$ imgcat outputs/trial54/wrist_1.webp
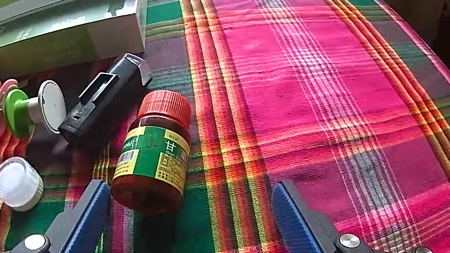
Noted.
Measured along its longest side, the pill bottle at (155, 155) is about 6.1 cm.
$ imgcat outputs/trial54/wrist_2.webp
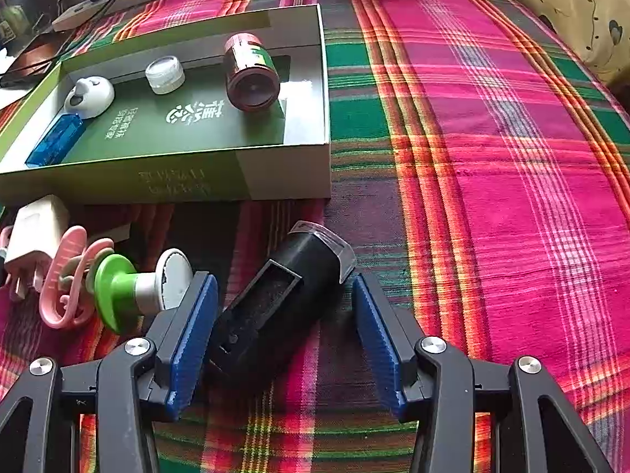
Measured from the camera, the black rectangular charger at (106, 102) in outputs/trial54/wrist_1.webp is 15.6 cm away.
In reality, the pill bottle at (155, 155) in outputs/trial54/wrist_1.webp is 3.0 cm wide.
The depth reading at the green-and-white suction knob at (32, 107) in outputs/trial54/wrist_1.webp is 15.3 cm.
